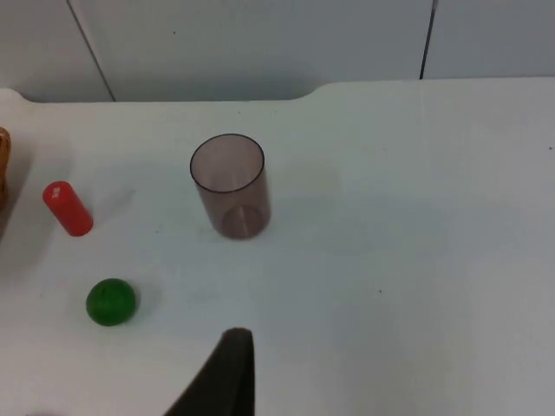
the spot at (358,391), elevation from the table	0.000 metres
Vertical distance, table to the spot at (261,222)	0.020 metres
